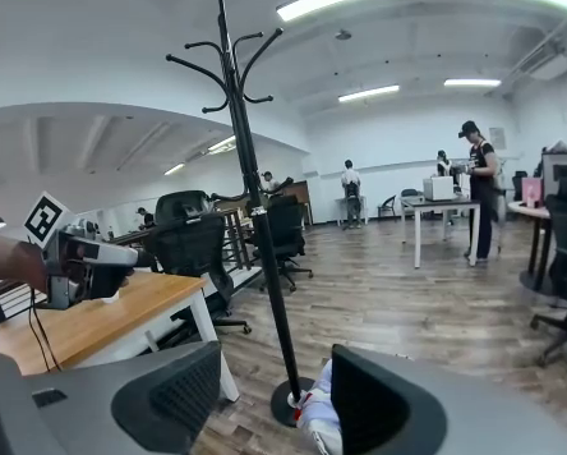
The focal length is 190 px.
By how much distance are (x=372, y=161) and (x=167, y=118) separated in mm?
4589

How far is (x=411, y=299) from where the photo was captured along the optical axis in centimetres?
145.3

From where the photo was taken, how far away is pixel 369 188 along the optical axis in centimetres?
492.4

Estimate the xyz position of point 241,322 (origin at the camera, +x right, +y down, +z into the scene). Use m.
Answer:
(-0.337, 0.772, 1.427)

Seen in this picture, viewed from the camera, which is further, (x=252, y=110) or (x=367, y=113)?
(x=367, y=113)

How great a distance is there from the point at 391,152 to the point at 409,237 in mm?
2423

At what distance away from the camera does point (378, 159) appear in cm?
462.7

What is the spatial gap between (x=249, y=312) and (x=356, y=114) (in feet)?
16.960

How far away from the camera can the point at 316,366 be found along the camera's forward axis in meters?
0.990

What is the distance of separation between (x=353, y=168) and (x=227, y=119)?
11.742ft

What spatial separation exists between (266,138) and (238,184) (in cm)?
259.5

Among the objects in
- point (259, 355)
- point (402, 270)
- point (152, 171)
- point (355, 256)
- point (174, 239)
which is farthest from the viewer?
point (152, 171)

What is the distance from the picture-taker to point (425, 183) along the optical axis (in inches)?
83.28

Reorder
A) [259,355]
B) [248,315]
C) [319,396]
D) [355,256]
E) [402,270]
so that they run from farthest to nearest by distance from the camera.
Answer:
[355,256] > [402,270] > [248,315] > [259,355] > [319,396]

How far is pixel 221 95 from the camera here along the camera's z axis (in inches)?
93.59

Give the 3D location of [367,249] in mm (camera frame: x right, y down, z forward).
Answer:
(1341, 336, 2951)

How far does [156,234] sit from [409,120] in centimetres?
553.7

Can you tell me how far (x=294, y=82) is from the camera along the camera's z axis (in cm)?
365.0

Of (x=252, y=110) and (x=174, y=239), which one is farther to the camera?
(x=252, y=110)

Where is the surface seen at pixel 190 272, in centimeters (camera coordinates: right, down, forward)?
(-59.5, 28.2, 113.4)

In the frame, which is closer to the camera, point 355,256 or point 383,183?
point 355,256

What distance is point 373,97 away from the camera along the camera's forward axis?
4.167m

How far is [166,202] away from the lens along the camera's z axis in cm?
103.9
